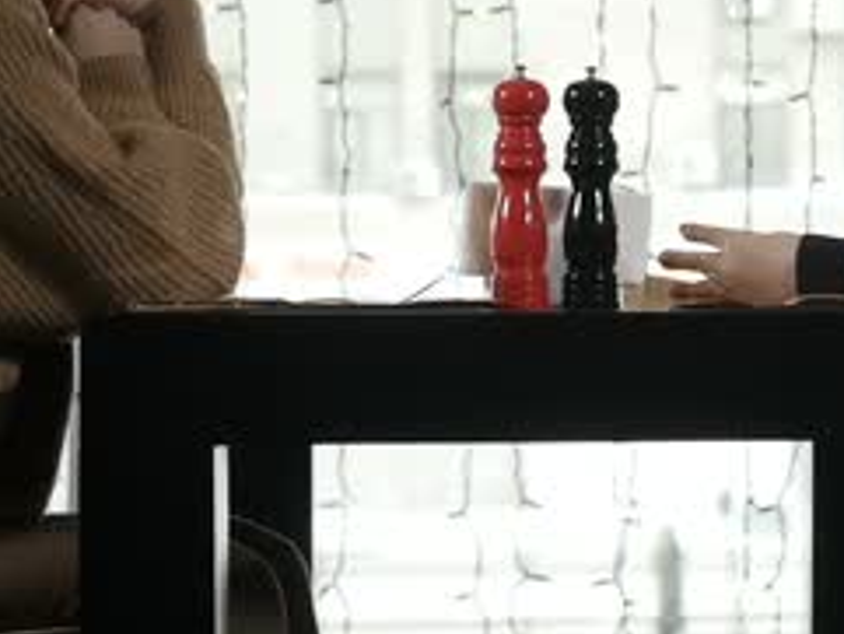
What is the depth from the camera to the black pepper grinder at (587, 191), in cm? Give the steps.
Edges: (590, 75), (590, 309)
Real size across the line of sight ≈ 15.9 cm
Size in pixels = 309 - 75 = 234 px
Focal length ≈ 2400 px
Distance from the camera = focal length × real size / size in pixels = 2400 × 15.9 / 234 = 163.1 cm
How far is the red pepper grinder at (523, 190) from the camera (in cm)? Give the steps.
Edges: (520, 72), (520, 309)
Real size across the line of sight ≈ 16.5 cm
Size in pixels = 309 - 72 = 237 px
Distance from the camera = focal length × real size / size in pixels = 2400 × 16.5 / 237 = 167.1 cm
